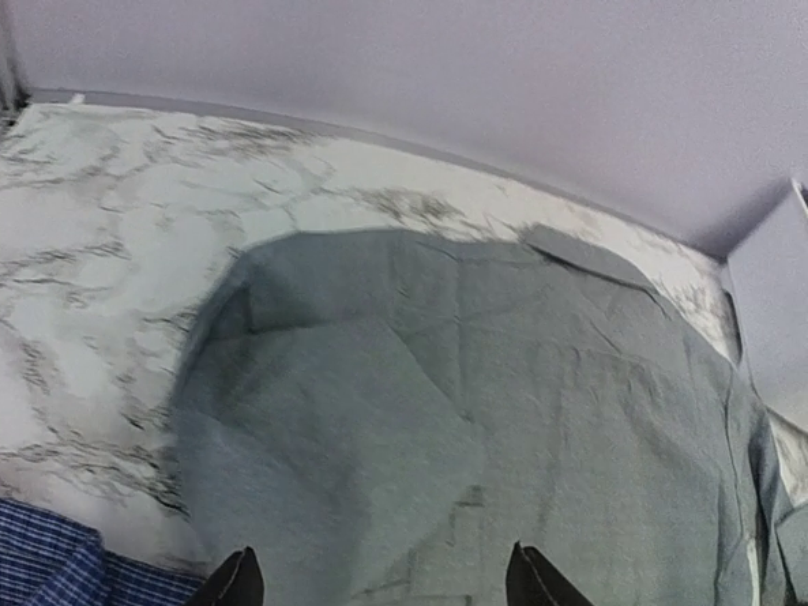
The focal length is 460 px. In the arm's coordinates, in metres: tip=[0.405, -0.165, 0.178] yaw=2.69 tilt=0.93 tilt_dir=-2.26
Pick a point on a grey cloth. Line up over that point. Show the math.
Grey cloth: pixel (354, 367)
Where the gripper would land: (317, 561)
Gap right in the picture: about 0.021 m
Gap up in the picture: about 0.101 m
Picture right, in the arm's axes = (cos(yaw), sin(yaw)) = (cos(2.69), sin(2.69)) = (-0.900, 0.436)
Picture up, in the arm's axes = (-sin(yaw), cos(yaw)) = (-0.436, -0.900)
Move = gap right * picture right + gap up * picture up = 0.021 * (-0.900, 0.436) + 0.101 * (-0.436, -0.900) = (-0.063, -0.082) m
New position = tip + move = (0.405, -0.165) + (-0.063, -0.082) = (0.342, -0.247) m
Length of the move = sqrt((-0.063)^2 + (-0.082)^2) = 0.103 m
Lined up before the move (within 0.02 m)? 0.103 >= 0.02, so no
